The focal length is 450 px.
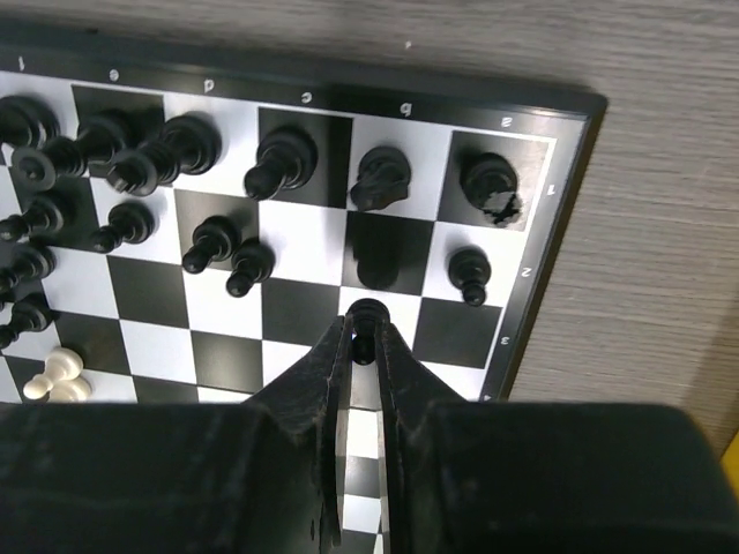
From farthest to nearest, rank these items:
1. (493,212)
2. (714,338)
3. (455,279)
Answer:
(714,338) → (455,279) → (493,212)

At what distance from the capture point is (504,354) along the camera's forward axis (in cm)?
18.5

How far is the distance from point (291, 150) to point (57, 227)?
9.8 centimetres

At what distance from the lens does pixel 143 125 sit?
15.1 centimetres

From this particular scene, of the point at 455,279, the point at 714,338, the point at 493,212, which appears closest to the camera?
the point at 493,212

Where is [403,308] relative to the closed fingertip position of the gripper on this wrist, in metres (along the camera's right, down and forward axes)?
(0.015, -0.005, 0.028)

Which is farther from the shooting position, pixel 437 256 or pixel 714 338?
pixel 714 338

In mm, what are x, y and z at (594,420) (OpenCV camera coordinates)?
(17, 11, 34)

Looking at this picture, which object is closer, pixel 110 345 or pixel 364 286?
pixel 364 286

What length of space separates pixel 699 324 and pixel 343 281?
0.493 ft

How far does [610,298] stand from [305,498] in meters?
0.17

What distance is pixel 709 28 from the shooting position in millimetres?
138

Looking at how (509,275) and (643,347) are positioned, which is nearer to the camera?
(509,275)

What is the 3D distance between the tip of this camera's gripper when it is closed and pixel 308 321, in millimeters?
42

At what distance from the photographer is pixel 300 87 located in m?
0.14

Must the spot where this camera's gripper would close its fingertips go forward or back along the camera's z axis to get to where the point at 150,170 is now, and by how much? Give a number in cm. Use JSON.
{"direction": "back", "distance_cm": 3.0}

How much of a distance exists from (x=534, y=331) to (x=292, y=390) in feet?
0.46

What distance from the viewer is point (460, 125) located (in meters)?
0.14

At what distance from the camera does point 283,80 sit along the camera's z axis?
140 millimetres

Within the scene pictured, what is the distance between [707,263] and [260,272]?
17.2 cm

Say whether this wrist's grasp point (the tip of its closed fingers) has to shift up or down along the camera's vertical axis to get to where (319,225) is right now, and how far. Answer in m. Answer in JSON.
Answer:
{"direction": "up", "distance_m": 0.036}

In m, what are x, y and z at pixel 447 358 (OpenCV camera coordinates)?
(0.032, 0.034, 0.188)

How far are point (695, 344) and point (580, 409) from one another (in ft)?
0.66

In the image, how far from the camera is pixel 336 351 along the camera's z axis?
0.371 ft

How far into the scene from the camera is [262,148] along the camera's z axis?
144mm

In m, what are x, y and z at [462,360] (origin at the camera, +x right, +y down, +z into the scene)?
(0.038, 0.035, 0.188)

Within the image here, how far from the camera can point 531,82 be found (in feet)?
0.49
